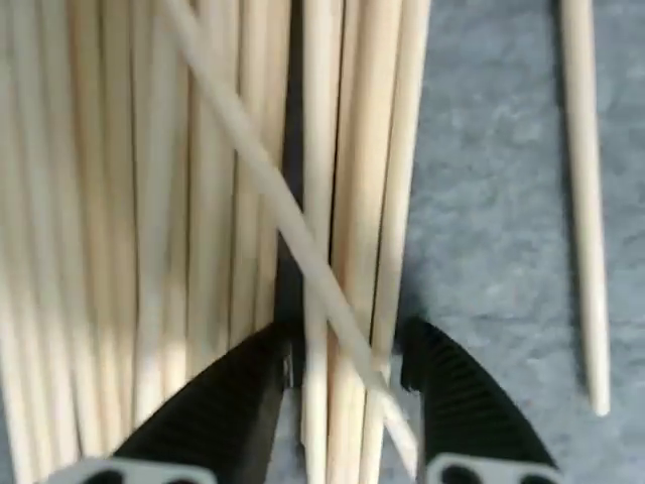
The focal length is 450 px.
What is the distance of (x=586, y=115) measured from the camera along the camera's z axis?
0.326ft

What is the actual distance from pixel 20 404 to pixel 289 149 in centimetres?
9.7

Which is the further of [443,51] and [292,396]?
[292,396]

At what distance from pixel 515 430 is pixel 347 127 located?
69 mm

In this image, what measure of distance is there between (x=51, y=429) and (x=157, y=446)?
0.204ft

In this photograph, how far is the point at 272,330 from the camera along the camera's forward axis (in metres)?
0.113

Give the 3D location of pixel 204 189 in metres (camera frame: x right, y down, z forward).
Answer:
(-0.029, -0.012, 0.101)

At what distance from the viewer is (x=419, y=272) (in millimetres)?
111

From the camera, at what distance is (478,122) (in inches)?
3.95

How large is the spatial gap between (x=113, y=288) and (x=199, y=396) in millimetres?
37

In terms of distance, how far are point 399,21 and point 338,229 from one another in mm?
46

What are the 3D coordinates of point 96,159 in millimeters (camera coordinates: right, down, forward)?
(-53, -18, 101)

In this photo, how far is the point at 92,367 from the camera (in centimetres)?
11.5

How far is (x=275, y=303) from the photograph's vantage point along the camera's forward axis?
116mm

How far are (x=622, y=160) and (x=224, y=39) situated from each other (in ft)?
0.300

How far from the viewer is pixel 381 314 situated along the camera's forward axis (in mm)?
112

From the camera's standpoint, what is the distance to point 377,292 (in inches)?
4.36

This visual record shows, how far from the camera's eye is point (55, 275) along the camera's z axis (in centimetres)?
10.7

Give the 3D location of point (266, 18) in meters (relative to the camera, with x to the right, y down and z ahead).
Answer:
(-0.014, -0.046, 0.093)

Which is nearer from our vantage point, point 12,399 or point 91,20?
point 91,20

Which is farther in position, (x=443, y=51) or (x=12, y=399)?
(x=12, y=399)
